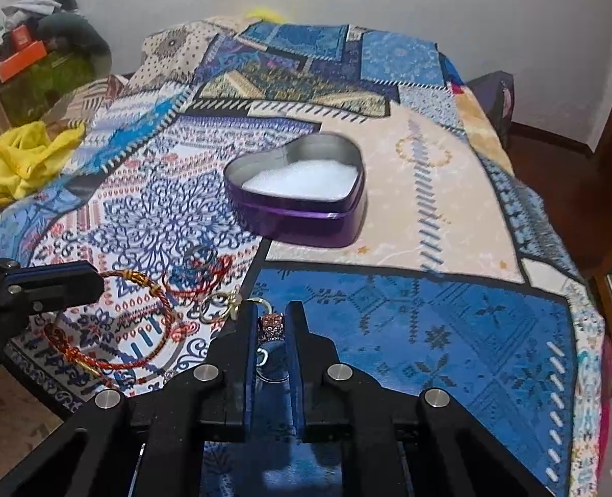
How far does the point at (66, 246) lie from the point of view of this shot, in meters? The point at (66, 246) sits about 0.177 m away.
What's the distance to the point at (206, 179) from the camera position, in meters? About 0.264 m.
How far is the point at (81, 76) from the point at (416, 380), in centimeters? Around 197.0 cm, point to point.
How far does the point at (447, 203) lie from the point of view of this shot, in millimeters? Approximately 214 mm.
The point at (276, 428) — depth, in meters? Approximately 0.121 m.
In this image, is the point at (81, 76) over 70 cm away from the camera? yep
